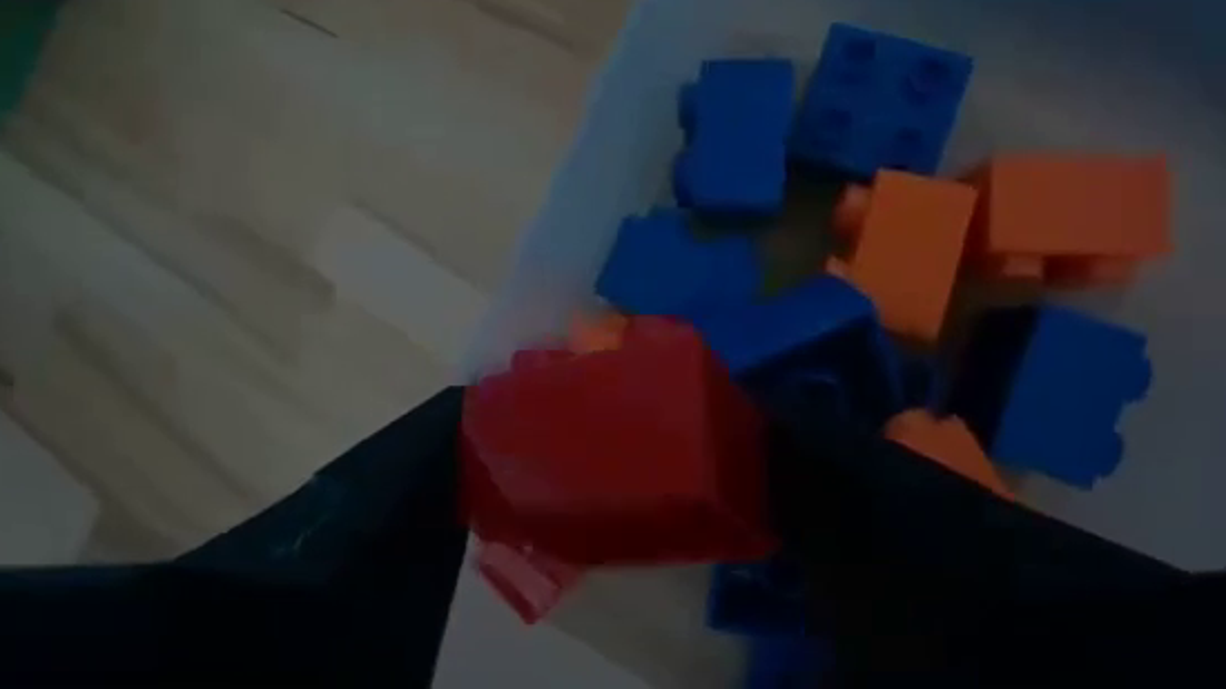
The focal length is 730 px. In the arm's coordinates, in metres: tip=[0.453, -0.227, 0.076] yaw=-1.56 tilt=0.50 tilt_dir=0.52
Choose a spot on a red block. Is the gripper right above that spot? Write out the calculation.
Red block: at (614, 440)
Where the gripper would land: (629, 416)
Offset right in the image ~ 0.002 m
Offset up in the image ~ 0.000 m
Image right, in the arm's axes = (cos(yaw), sin(yaw)) = (cos(-1.56), sin(-1.56)) = (0.011, -1.000)
Image up, in the arm's axes = (-sin(yaw), cos(yaw)) = (1.000, 0.011)
Move = offset right * image right + offset up * image up = 0.002 * (0.011, -1.000) + 0.000 * (1.000, 0.011) = (0.000, -0.002) m
Goal = tip + move = (0.453, -0.227) + (0.000, -0.002) = (0.453, -0.229) m
Distance to move = sqrt(0.000**2 + (-0.002)**2) = 0.002 m
Lined up (within 0.02 m)? 0.002 < 0.02, so yes
